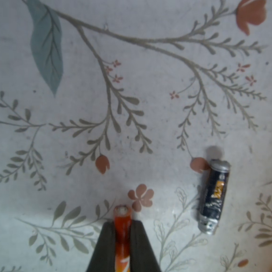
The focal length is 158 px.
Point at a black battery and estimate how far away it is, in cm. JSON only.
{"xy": [213, 196], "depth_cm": 8.9}
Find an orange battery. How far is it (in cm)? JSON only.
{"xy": [122, 235], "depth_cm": 9.0}
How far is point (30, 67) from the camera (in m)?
0.08
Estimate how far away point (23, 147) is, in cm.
8.7
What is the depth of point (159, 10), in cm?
7.3
